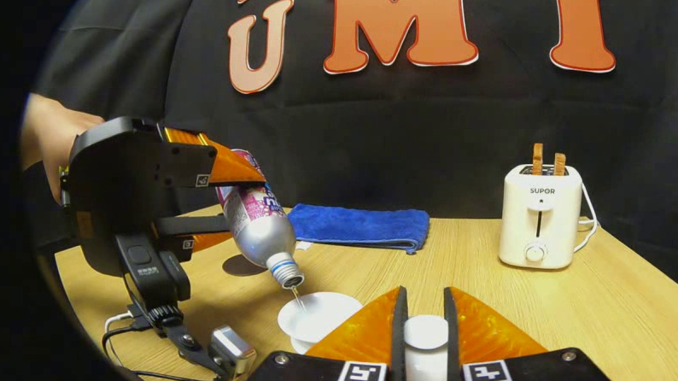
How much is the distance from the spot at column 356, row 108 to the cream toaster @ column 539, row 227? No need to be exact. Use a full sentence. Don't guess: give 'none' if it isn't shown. Measured point to point, the spot at column 356, row 108 and the cream toaster @ column 539, row 227 are 486 mm apart.
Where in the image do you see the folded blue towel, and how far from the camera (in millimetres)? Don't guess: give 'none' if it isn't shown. column 359, row 227, 584 mm
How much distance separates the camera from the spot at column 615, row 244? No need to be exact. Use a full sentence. The spot at column 615, row 244 lies at roughly 287 mm from the camera.
